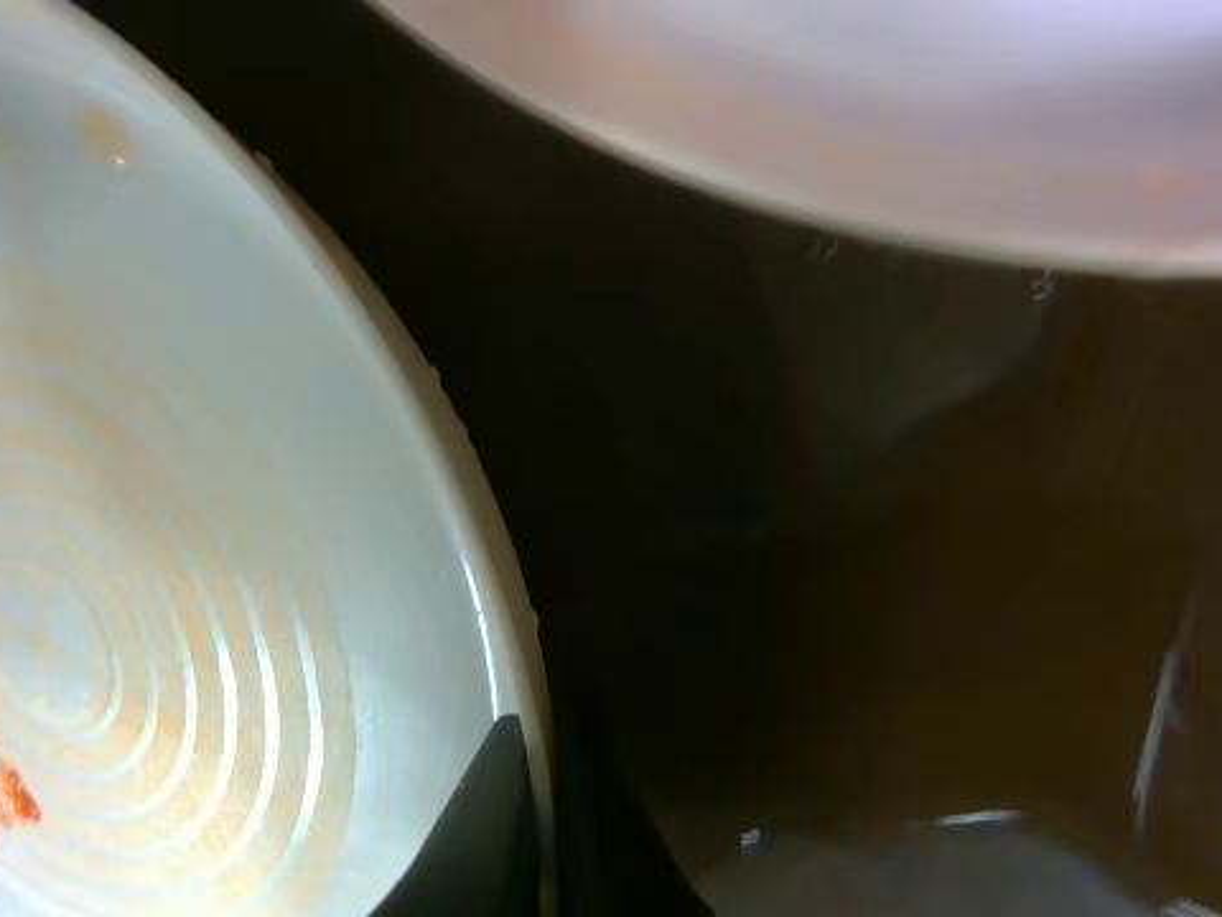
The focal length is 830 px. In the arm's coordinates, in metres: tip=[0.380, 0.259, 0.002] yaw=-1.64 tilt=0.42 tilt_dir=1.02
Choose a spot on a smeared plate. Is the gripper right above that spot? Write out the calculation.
Smeared plate: pixel (120, 587)
Spot straight below the gripper: (569, 720)
Error right in the image ≈ -0.075 m
Error up in the image ≈ 0.006 m
Image right, in the arm's axes = (cos(yaw), sin(yaw)) = (cos(-1.64), sin(-1.64)) = (-0.069, -0.998)
Image up, in the arm's axes = (-sin(yaw), cos(yaw)) = (0.998, -0.069)
Move = error right * image right + error up * image up = -0.075 * (-0.069, -0.998) + 0.006 * (0.998, -0.069) = (0.011, 0.074) m
Target = tip + move = (0.380, 0.259) + (0.011, 0.074) = (0.391, 0.333) m
Distance to move = sqrt(0.011^2 + 0.074^2) = 0.075 m
Lined up (within 0.02 m)? 0.075 >= 0.02, so no
